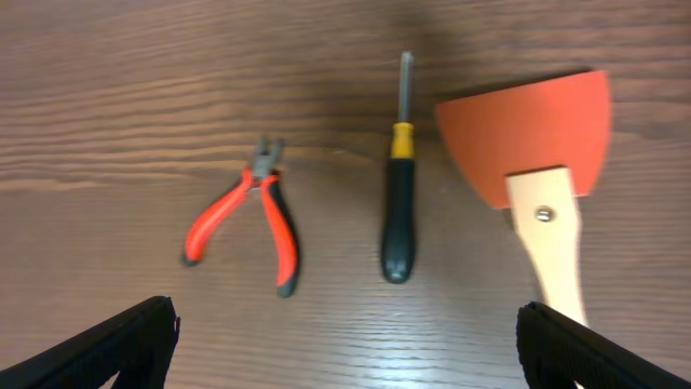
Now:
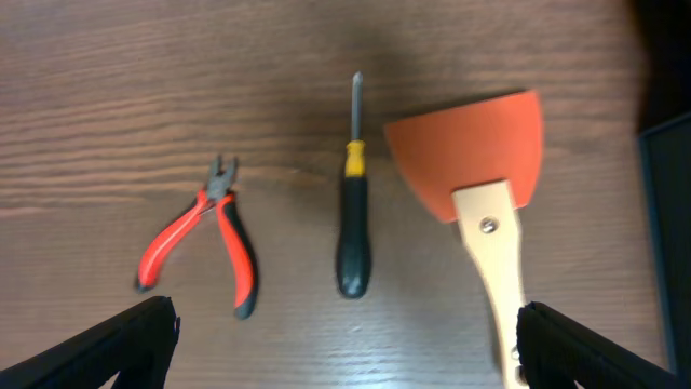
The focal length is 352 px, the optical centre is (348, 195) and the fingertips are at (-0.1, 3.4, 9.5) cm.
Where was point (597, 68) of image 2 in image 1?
[678, 45]
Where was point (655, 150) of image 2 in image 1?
out of view
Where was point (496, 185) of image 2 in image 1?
[554, 171]
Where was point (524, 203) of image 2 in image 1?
[584, 192]
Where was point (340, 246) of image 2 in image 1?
[385, 230]
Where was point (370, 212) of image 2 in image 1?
[417, 196]
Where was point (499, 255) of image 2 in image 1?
[554, 246]
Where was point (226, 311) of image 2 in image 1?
[269, 289]
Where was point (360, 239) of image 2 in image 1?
[405, 223]
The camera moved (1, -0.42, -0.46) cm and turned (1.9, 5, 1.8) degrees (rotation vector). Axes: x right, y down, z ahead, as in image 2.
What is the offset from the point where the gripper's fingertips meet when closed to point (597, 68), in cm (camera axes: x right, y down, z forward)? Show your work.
Same point in image 1: (678, 45)
Lens distortion: small
Corrected for the turn = (678, 45) rotated by (-1.9, -5, -1.8) degrees = (617, 60)
Disparity in x = 617 - 597 = 20 px
Pixels from centre = 617 - 348 = 269 px
Depth = (focal length * move right - pixels from centre * move ahead) / disparity = (352 * 1 - 269 * (-0.46)) / 20 = (352 - (-123.74)) / 20 = 475.74 / 20 = 23.8 cm
Right of the camera ~ 17.1 cm
Down from the camera ~ -8.7 cm
Offset = (right, down, depth) - fingertips = (17.1, -8.7, 23.8) - (-0.1, 3.4, 9.5) = (17.2, -12.1, 14.3) cm
Would the fingertips close on that exact spot? no
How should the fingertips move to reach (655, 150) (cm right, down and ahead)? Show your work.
Same point in image 1: out of view, so can't triangulate
Estimated depth ~ 21.0 cm
Right of the camera ~ 18.6 cm
Down from the camera ~ -2.7 cm
Offset = (right, down, depth) - fingertips = (18.6, -2.7, 21.0) - (-0.1, 3.4, 9.5) = (18.7, -6.1, 11.5) cm
Would the fingertips close on that exact spot? no
